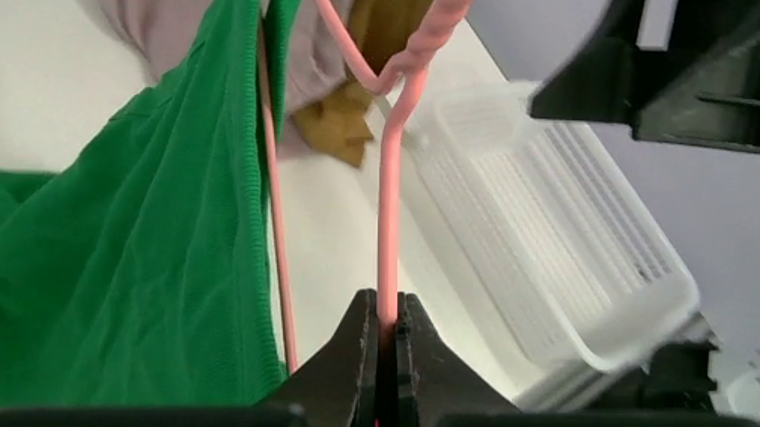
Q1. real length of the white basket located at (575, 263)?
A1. ~0.355 m

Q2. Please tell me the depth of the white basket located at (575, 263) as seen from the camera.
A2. ~0.794 m

